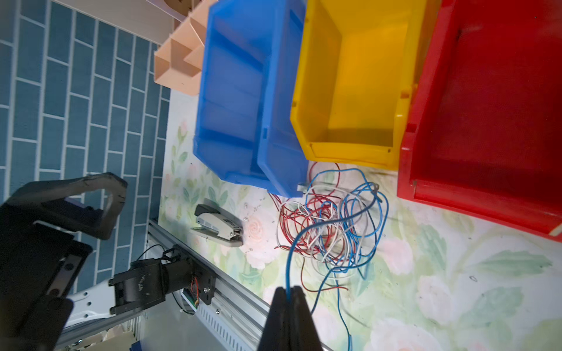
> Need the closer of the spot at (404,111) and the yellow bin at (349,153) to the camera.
The spot at (404,111) is closer.
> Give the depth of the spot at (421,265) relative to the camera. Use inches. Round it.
It's 8 in away.
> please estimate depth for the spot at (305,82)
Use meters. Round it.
0.23 m or so.
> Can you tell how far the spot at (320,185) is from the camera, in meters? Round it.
0.29 m from the camera.
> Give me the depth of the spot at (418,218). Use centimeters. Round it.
That's 22 cm.
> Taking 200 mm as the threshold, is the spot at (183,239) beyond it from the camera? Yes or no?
yes
